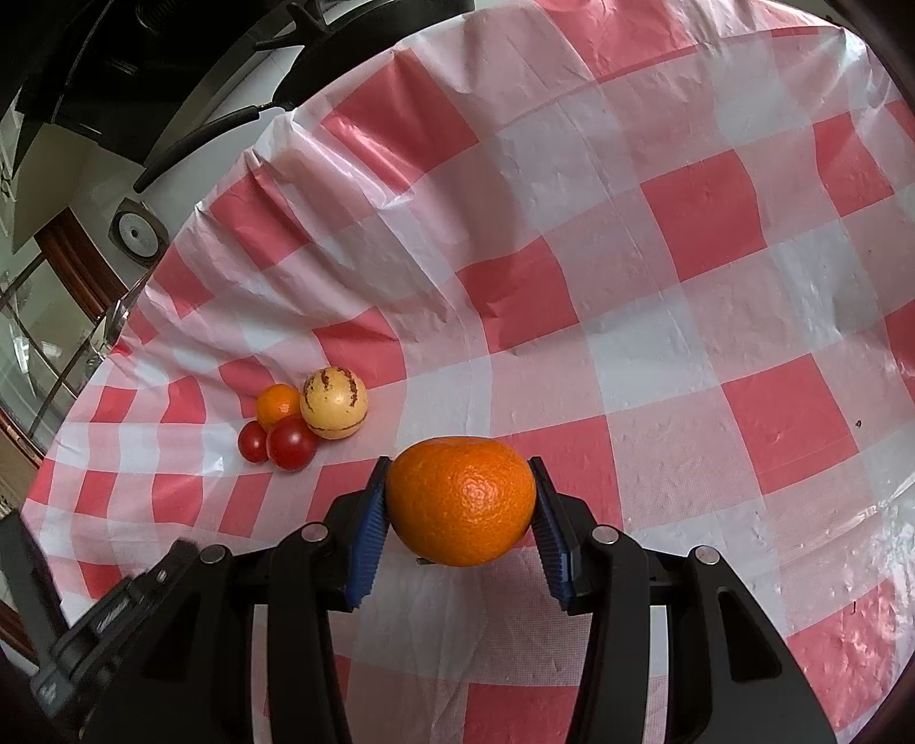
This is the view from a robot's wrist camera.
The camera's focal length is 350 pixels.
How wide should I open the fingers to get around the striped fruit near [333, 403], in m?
~0.043 meters
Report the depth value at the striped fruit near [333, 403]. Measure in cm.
~19.1 centimeters
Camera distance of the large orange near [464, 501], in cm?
~8.9 centimeters
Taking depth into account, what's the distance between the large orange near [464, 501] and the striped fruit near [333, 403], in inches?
~5.0 inches
